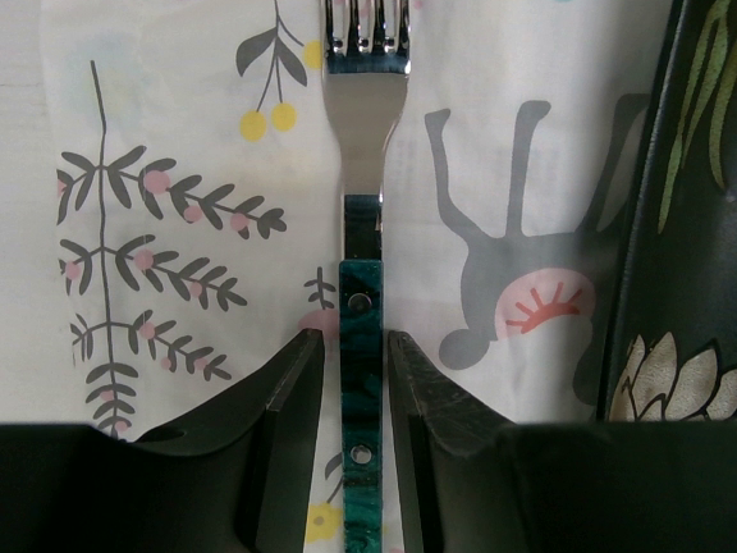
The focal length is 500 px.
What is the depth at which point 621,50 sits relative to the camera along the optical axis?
0.408ft

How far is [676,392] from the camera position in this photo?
131 millimetres

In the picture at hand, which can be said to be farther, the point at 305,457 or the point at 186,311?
the point at 186,311

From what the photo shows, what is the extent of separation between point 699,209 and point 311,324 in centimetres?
10.6

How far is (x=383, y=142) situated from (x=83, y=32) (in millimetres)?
92

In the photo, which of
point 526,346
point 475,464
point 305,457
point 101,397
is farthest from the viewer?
point 101,397

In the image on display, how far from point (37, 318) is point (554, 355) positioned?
0.160 m

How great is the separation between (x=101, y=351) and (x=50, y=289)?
2.5cm

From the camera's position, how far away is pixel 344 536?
15.5cm

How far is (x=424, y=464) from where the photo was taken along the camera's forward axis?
0.183ft

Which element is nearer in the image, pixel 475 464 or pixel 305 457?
pixel 475 464

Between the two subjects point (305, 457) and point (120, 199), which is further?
point (120, 199)

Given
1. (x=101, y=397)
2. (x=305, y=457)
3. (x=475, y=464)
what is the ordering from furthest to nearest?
(x=101, y=397) → (x=305, y=457) → (x=475, y=464)

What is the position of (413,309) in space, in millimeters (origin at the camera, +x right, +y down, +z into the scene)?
(13, 9, 143)

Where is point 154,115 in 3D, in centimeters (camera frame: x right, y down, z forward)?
(-6.2, -4.6, 14.5)

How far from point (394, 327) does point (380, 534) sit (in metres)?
0.067

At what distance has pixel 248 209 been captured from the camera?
0.477 ft

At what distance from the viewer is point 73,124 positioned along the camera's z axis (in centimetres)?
14.8

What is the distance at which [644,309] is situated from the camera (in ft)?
0.397

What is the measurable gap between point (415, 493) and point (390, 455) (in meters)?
0.089

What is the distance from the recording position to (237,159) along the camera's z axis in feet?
0.471

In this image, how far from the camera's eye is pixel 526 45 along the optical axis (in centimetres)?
12.8

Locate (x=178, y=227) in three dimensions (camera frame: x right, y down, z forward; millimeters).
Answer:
(-56, -15, 149)
